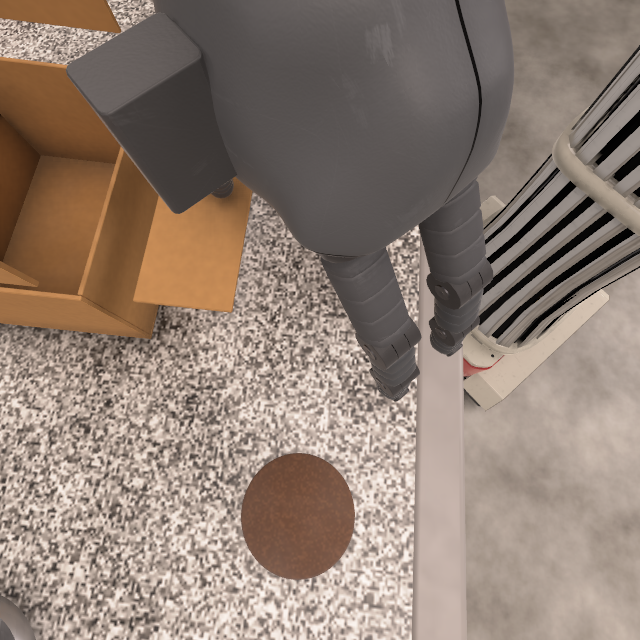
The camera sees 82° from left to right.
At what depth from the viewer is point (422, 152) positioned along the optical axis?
2.59 inches

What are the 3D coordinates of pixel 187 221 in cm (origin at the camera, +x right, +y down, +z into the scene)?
(-7.9, -5.8, 21.6)

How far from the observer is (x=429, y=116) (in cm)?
6.2

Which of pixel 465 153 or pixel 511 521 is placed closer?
pixel 465 153

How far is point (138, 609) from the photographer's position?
24.5 cm

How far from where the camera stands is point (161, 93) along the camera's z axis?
63 mm

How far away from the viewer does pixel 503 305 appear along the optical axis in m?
0.881

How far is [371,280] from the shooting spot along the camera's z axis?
0.348 feet

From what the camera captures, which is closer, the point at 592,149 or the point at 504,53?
the point at 504,53

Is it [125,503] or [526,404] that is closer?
[125,503]

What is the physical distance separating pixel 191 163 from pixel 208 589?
27.8 cm

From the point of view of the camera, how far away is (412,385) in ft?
0.916

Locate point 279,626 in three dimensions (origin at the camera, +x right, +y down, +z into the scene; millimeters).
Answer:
(-27, 202, 240)

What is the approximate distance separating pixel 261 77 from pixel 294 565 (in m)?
0.277

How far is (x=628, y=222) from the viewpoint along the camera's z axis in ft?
1.814

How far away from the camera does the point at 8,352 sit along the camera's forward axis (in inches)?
11.71

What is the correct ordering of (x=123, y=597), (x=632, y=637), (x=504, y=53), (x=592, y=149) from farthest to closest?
(x=632, y=637) > (x=592, y=149) > (x=123, y=597) > (x=504, y=53)

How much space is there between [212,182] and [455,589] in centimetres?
28.5

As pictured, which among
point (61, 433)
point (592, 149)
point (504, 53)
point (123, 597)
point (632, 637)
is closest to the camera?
point (504, 53)

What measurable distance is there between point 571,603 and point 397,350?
1.345 meters

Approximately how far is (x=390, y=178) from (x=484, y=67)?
0.022 metres

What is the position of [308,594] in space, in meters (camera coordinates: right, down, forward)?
(-0.008, 0.184, 0.244)

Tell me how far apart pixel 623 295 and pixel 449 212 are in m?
1.505
